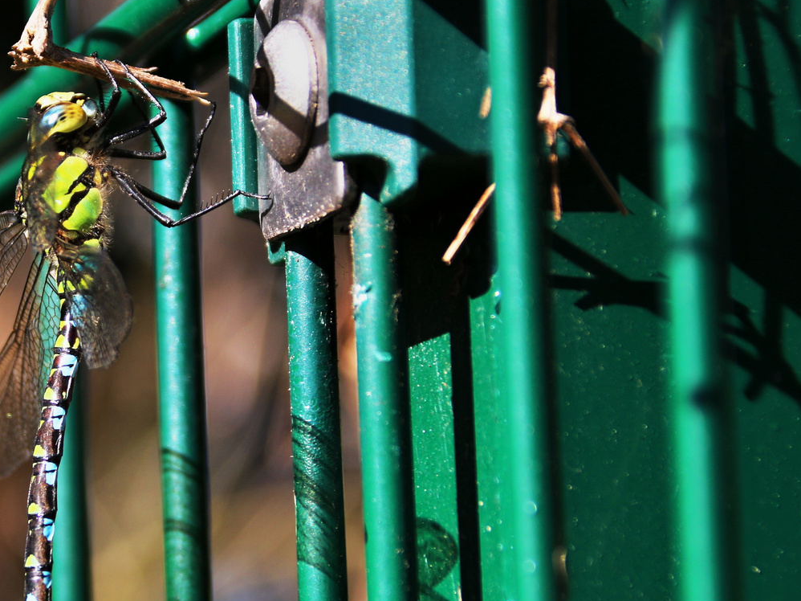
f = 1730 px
**Question:** From the camera, how far is the metal bracket at [294, 111]?
**Answer:** 19.9 centimetres

**Question:** From the camera, how far is the round fastener at [286, 91]?
**Answer:** 20.0 centimetres

**Question:** From the camera, how far is point [579, 346]?
**Answer:** 19.0 centimetres

**Question:** From the camera, how far is point [530, 333]?
**Answer:** 17.5 centimetres

**Question:** From the camera, how far is point [425, 262]?
**Answer:** 20.1 centimetres

**Question:** From the camera, how far is point [140, 22]?
**Answer:** 22.5 centimetres

**Question:** What's the length of the vector from the metal bracket at [294, 111] to the round fastener at [286, 91]?
**Answer:** 0.3 centimetres

**Question:** Tell me the distance between point [579, 346] and point [425, 262].
**Answer:** 2.1 centimetres

